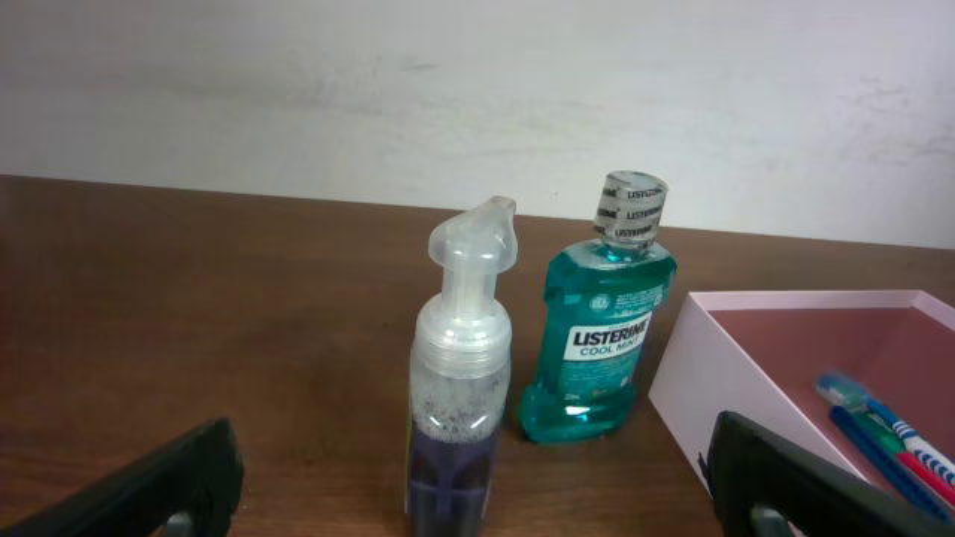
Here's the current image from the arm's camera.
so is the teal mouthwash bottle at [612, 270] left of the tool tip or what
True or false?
False
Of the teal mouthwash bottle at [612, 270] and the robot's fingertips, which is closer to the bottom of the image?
The robot's fingertips are closer to the bottom edge than the teal mouthwash bottle at [612, 270].
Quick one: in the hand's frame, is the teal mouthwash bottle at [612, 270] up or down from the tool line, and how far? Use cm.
Shift 3.7 centimeters down.
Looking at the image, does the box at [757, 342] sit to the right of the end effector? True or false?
True
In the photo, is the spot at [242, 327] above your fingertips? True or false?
True.
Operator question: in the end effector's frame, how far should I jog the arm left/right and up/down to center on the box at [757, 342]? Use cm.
You'd move 19.0 centimeters right and 11.8 centimeters down.
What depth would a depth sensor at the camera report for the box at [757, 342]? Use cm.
Close to 33.0 centimeters.
